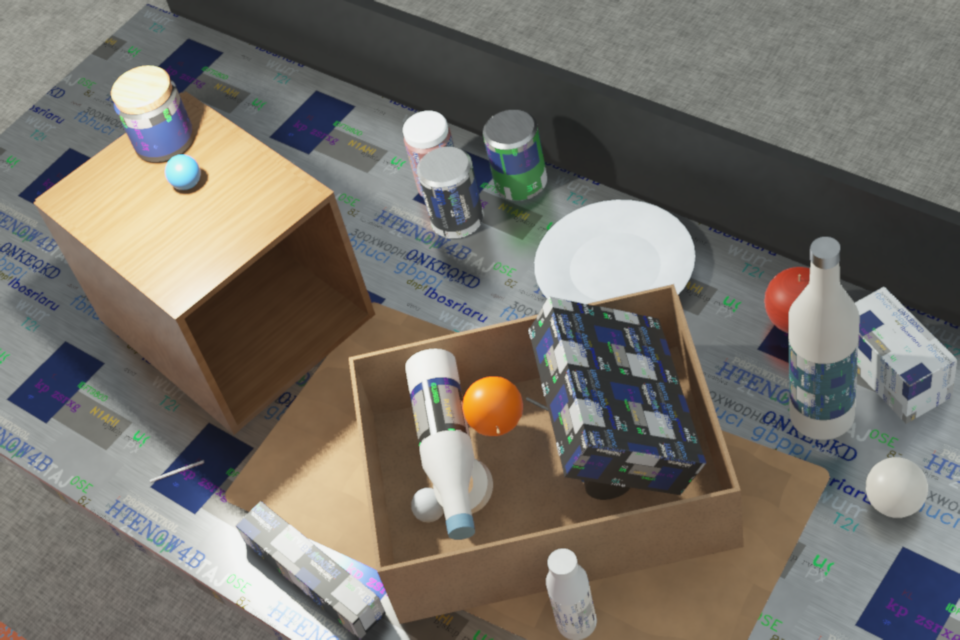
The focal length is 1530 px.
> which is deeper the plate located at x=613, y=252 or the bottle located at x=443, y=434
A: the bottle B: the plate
B
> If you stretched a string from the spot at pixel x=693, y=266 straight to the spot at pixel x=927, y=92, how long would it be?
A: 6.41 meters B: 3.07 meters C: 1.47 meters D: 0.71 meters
C
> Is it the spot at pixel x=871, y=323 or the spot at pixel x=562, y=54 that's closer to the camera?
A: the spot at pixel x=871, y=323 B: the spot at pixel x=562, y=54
A
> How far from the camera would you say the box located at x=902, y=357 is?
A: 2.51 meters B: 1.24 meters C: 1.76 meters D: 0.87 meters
C
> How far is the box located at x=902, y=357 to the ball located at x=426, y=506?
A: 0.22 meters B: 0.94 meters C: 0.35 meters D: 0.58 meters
D
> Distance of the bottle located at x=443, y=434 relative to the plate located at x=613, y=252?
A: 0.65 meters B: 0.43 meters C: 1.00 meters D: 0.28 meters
B
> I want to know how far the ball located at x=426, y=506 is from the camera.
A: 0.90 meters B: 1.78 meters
B
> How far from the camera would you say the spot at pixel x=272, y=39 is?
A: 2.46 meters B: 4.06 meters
A
